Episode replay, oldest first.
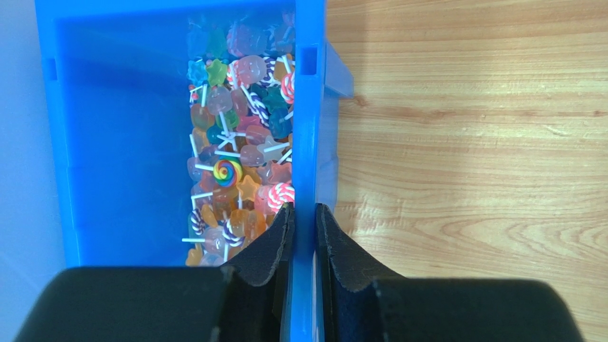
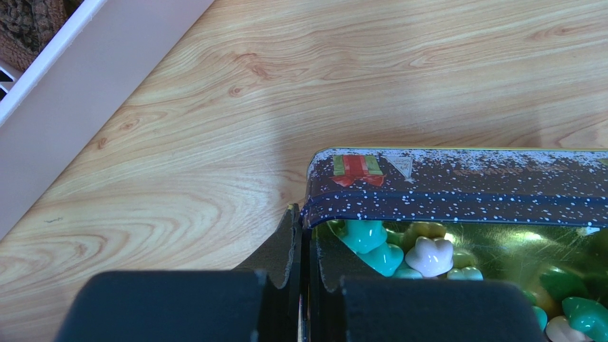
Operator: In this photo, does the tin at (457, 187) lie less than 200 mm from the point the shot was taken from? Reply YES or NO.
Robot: YES
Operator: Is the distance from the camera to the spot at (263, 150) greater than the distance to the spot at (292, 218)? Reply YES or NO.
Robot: YES
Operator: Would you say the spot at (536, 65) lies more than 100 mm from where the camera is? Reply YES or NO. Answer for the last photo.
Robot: YES
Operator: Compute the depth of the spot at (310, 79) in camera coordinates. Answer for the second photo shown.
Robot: about 194 mm
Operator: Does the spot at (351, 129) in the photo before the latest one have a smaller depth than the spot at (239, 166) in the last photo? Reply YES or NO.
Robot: NO
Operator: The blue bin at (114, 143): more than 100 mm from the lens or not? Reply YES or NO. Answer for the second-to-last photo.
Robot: YES
